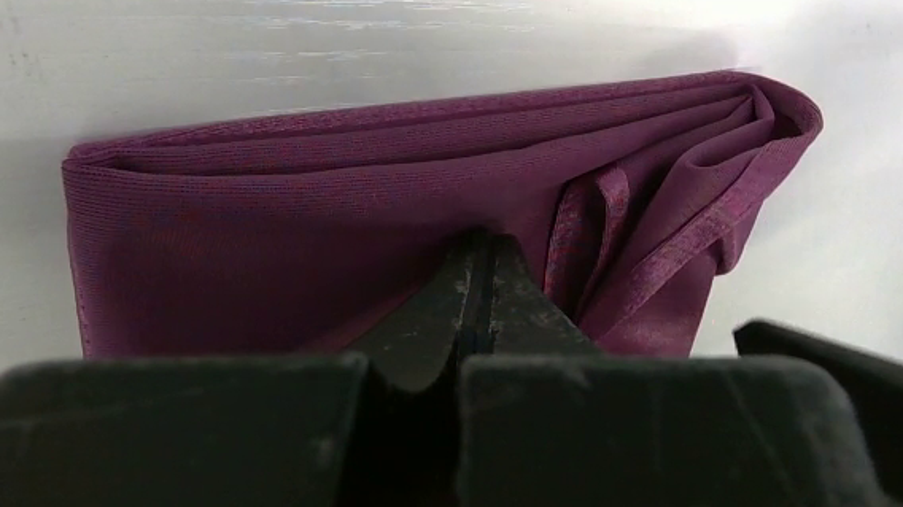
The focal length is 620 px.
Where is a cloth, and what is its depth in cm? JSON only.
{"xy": [274, 234], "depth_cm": 11.1}
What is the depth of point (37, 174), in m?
0.09
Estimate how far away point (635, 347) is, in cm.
18.7
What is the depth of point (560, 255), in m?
0.16
